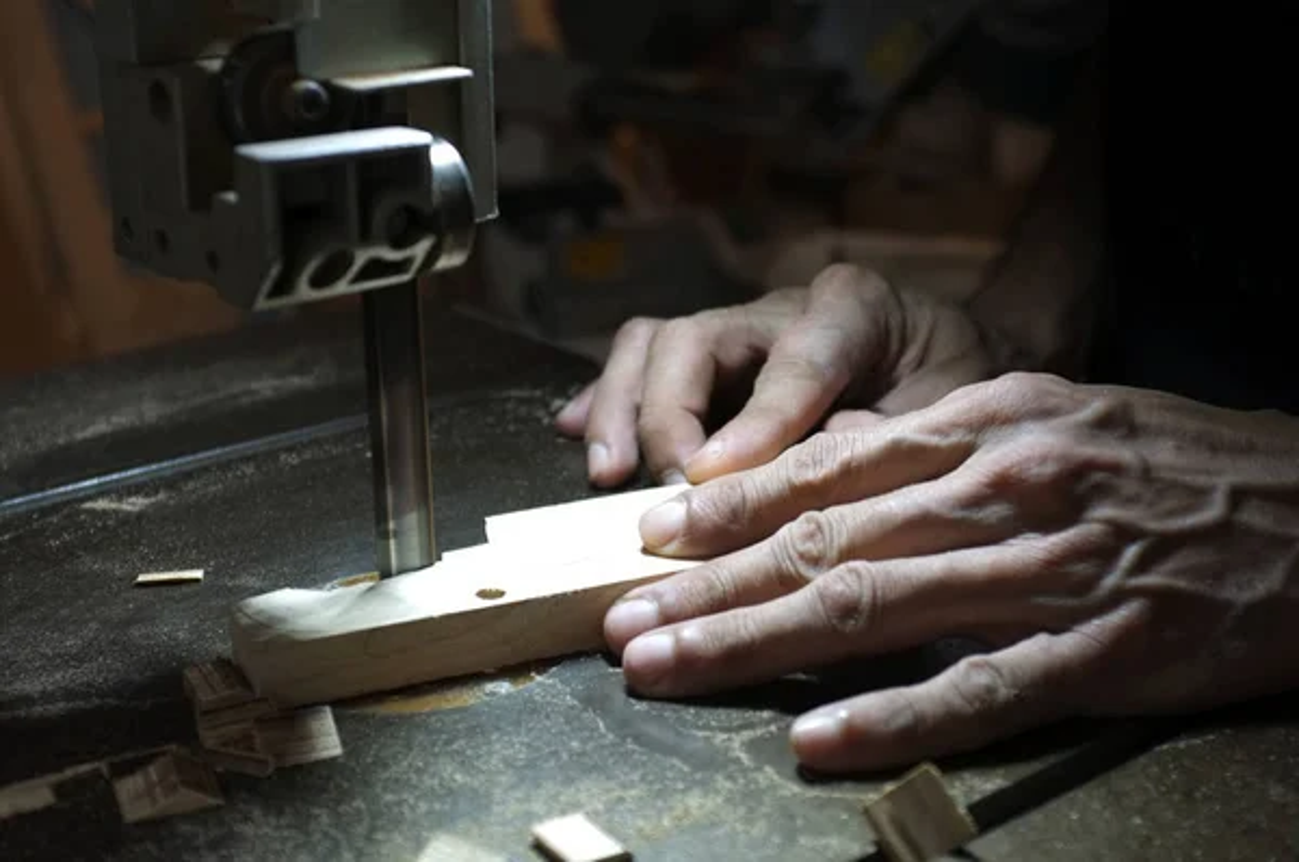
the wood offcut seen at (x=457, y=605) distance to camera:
53.6 centimetres.
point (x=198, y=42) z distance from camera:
49.1 centimetres.
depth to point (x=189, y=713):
51.9 centimetres.
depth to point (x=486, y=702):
52.6 centimetres.
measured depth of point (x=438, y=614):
53.2 centimetres.
